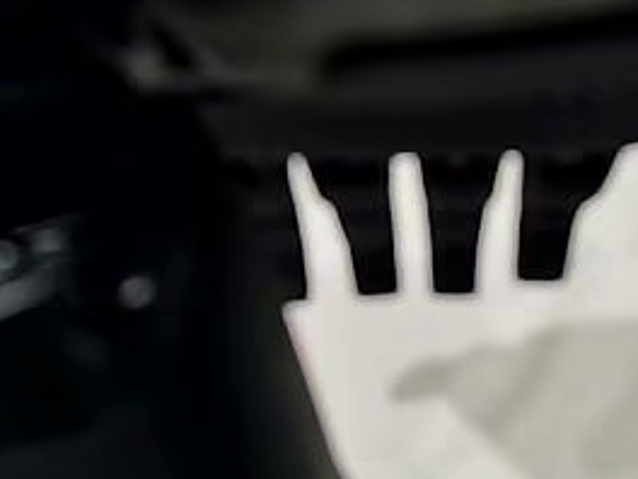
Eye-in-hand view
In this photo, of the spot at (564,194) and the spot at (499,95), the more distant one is the spot at (564,194).
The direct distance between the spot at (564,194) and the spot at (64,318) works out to 8.6 cm.
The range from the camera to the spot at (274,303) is 7.4 cm.
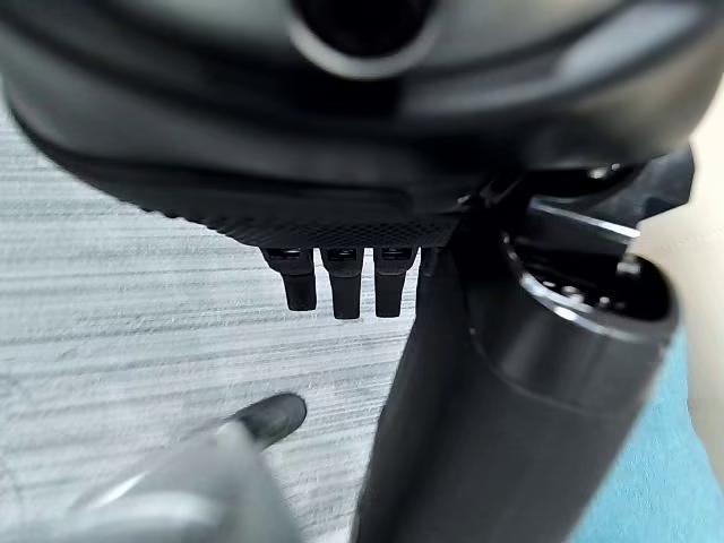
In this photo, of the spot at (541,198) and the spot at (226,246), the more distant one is the spot at (226,246).
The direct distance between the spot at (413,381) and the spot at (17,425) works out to 68.2 cm.
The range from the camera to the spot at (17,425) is 48.0 cm.
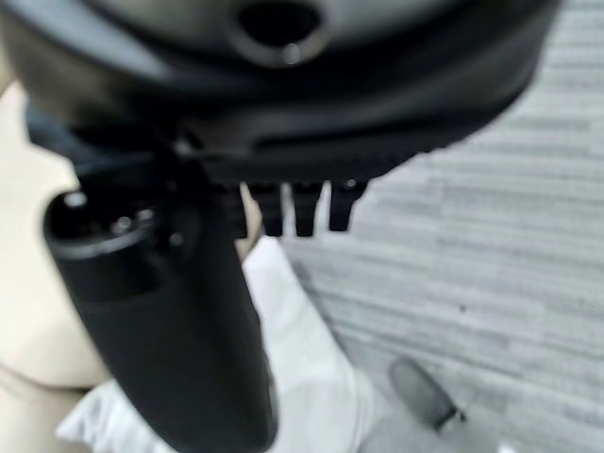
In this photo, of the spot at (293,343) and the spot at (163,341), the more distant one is the spot at (293,343).
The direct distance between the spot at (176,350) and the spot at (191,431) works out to 3.4 cm.
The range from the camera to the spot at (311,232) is 15.1 cm.
